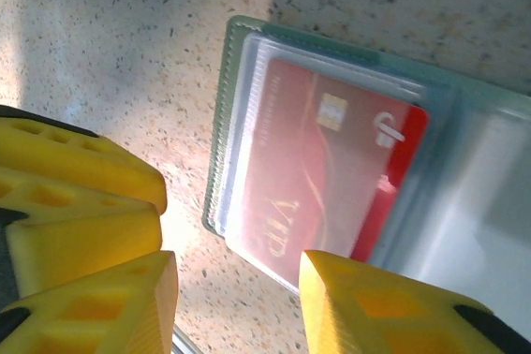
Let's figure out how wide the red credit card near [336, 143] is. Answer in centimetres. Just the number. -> 5.4
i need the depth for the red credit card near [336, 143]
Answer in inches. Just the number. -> 4.7
